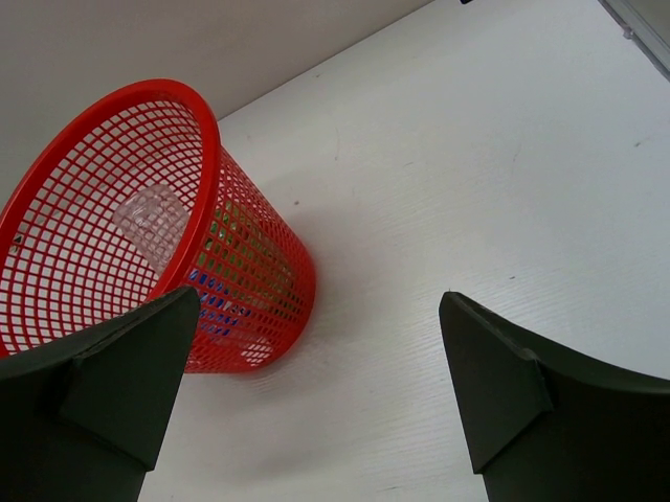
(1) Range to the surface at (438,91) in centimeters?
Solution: 48.1 cm
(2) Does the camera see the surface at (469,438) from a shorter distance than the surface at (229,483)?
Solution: yes
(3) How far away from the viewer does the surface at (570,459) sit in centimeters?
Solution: 6.9 cm
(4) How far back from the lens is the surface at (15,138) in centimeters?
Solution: 61.2 cm
